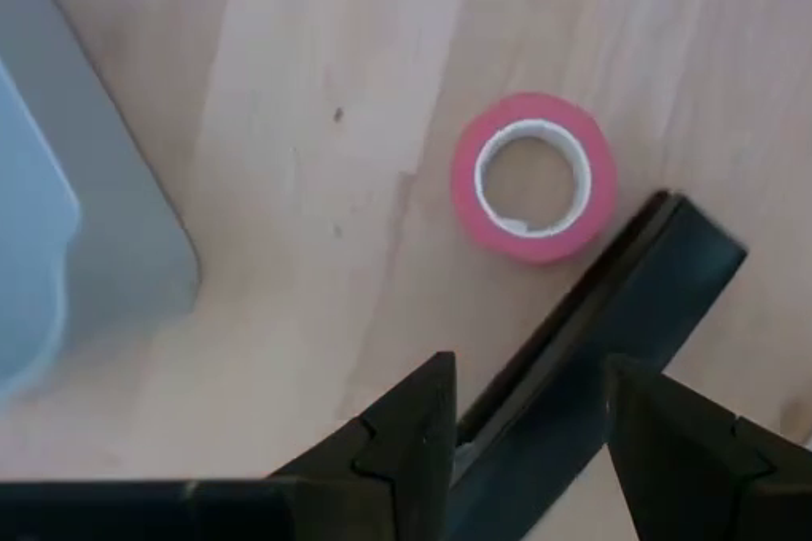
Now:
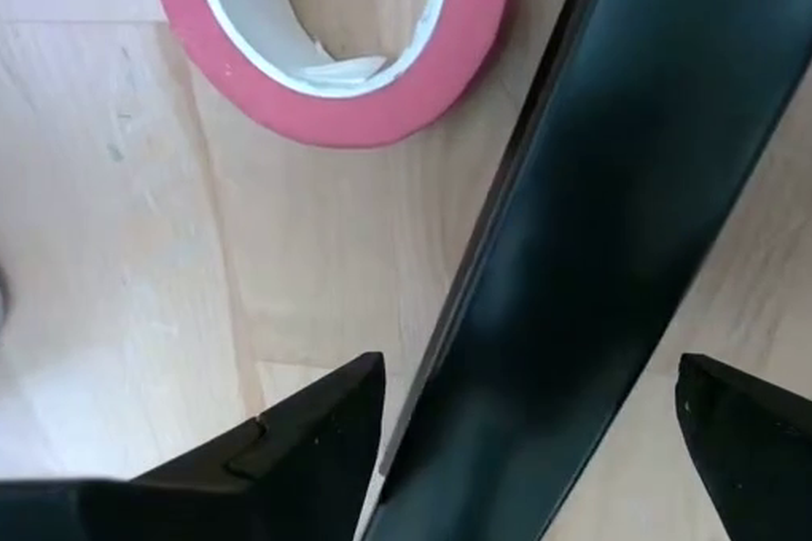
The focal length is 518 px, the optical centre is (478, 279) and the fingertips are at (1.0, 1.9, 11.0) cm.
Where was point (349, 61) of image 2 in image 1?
[515, 221]
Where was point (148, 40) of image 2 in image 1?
[396, 179]
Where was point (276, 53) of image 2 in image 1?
[491, 206]
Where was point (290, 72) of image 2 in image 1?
[495, 216]
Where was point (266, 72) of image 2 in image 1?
[487, 213]
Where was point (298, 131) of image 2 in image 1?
[489, 244]
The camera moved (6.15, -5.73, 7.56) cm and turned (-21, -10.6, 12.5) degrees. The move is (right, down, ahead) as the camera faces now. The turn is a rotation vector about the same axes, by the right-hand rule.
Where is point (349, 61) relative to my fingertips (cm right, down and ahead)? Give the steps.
In image 1: (515, 221)
Lens distortion: small
With the camera's turn undone = (515, 221) rotated by (21, 10.6, -12.5) degrees = (586, -13)
Parallax in x = 586 - 349 = 237 px
Pixels from centre = 586 - 478 = 108 px
Depth = (focal length * move right - pixels from centre * move ahead) / parallax = (518 * 6.15 - 108 * 7.56) / 237 = (3185.7 - 816.48) / 237 = 2369.22 / 237 = 10.0 cm
Right of the camera = (x - centre x) * depth / focal length = (349 - 478) * 10.0 / 518 = -2.5 cm
Down from the camera = (y - centre y) * depth / focal length = (61 - 279) * 10.0 / 518 = -4.2 cm
Offset = (right, down, depth) - fingertips = (-2.5, -4.2, 10.0) - (1.0, 1.9, 11.0) = (-3.5, -6.1, -1.0) cm
Between the fingers? no
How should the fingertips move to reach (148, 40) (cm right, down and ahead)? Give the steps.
In image 1: (396, 179)
Lens distortion: small
With the camera's turn undone = (396, 179) rotated by (21, 10.6, -12.5) degrees = (443, -25)
Parallax in x = 443 - 148 = 295 px
Pixels from centre = 443 - 478 = -35 px
Depth = (focal length * move right - pixels from centre * move ahead) / parallax = (518 * 6.15 - (-35) * 7.56) / 295 = (3185.7 - (-264.6)) / 295 = 3450.3 / 295 = 11.7 cm
Right of the camera ~ -7.6 cm
Down from the camera ~ -5.5 cm
Offset = (right, down, depth) - fingertips = (-7.6, -5.5, 11.7) - (1.0, 1.9, 11.0) = (-8.6, -7.4, 0.7) cm
Between the fingers? no
